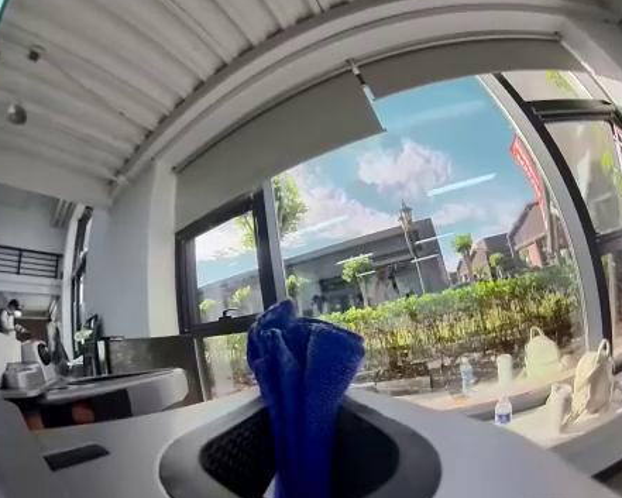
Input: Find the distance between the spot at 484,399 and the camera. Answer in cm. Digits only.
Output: 72.6
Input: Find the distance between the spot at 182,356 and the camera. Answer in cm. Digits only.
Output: 74.7
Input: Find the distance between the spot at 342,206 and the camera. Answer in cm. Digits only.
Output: 130.9
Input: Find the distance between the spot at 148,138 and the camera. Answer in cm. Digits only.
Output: 168.1
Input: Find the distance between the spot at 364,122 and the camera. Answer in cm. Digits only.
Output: 113.5
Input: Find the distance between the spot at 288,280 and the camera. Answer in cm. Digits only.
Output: 130.9
